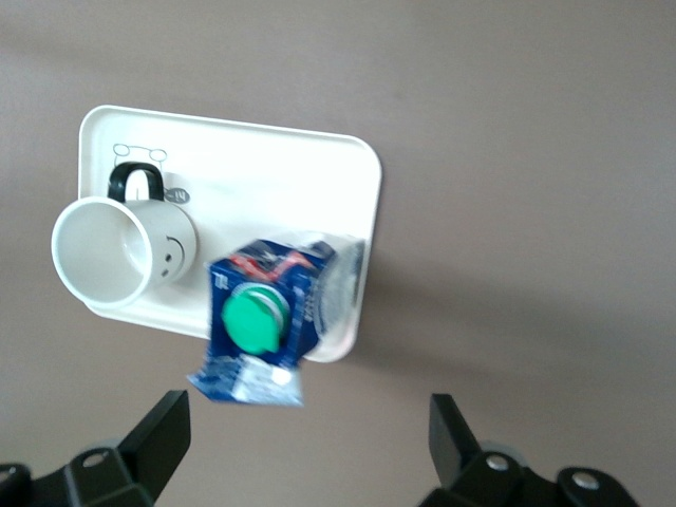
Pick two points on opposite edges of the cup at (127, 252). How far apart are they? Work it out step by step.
True size ≈ 8.8 cm
Opposite edges: (92, 196), (150, 288)
Size in pixels = √((150 - 92)² + (288 - 196)²) = 109 px
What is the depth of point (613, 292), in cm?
36.7
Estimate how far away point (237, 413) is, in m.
0.45
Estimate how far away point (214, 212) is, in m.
0.41
